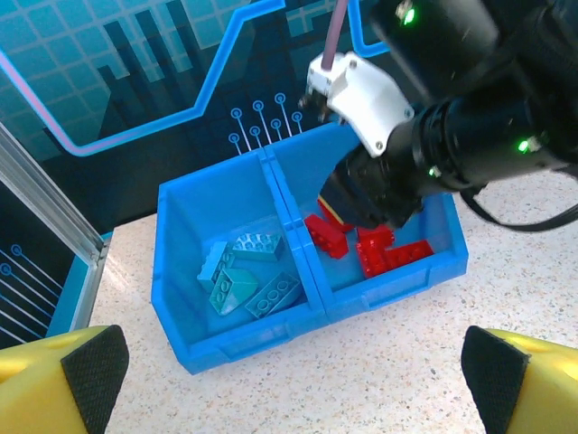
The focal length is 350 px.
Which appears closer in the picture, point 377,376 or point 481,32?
point 481,32

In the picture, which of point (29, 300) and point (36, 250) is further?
point (36, 250)

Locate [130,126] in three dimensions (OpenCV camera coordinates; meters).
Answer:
(-0.248, -0.141, 0.547)

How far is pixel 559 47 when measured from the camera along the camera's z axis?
0.462 feet

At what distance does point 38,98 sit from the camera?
1.632 feet

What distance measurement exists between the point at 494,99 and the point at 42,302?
2.022ft

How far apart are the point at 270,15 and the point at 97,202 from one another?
1.398 ft

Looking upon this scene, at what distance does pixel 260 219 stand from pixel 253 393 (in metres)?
0.252

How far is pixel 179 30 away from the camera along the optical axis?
478 millimetres

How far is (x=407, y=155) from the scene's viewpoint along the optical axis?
0.232 metres

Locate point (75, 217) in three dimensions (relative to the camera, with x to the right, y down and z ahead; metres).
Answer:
(-0.374, 0.002, 0.611)

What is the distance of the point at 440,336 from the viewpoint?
0.349 metres

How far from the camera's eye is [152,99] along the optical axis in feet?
1.731

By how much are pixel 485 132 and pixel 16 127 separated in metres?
0.614

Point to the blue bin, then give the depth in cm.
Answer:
(263, 339), 35.4 cm

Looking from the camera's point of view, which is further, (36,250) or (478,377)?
(36,250)

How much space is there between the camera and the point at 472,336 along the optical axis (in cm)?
8.8

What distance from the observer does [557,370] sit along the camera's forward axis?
0.067 m
